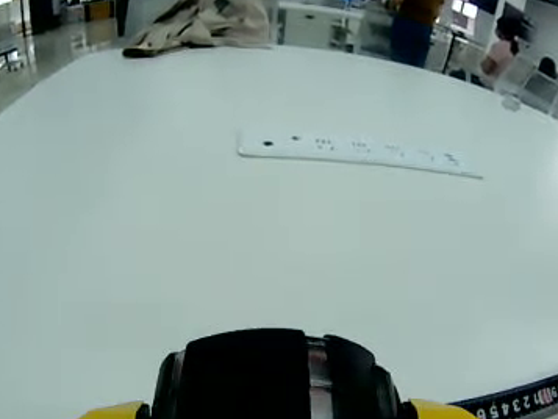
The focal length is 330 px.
Q: Please report the distance between the lens and the round black tape measure case near [275, 405]. [mm]
A: 70 mm or so.
Q: Range to the spot at [372, 299] in mm?
A: About 201 mm.
Q: Which one's nearer, the spot at [67, 307] or the spot at [543, 232]?
A: The spot at [67, 307].
Q: Estimate the distance that separates the round black tape measure case near [275, 405] and the spot at [67, 307]. [mm]
A: Around 168 mm.
Q: How far from the spot at [372, 299] is the spot at [180, 361] in mm?
A: About 147 mm, straight-line.
